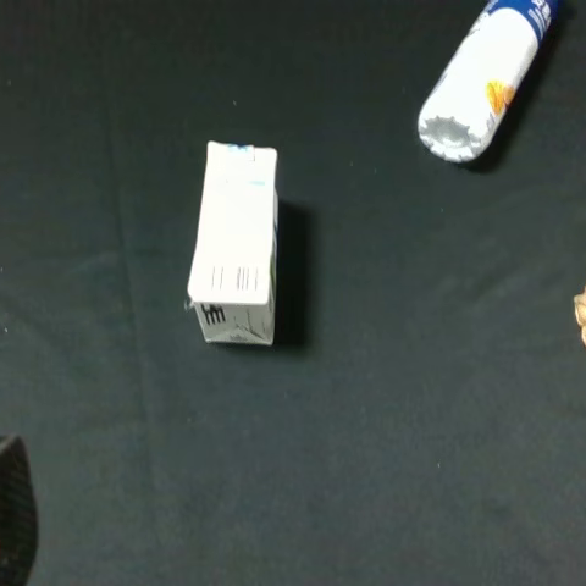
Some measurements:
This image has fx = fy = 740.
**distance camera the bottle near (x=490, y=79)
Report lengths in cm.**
Roughly 48.6 cm.

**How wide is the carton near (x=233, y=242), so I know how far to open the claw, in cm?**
4.3 cm or so.

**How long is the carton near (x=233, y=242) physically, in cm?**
11.7 cm or so.

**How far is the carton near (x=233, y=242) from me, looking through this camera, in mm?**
It's about 406 mm away.

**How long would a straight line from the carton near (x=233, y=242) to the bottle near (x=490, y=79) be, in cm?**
Roughly 21.0 cm.

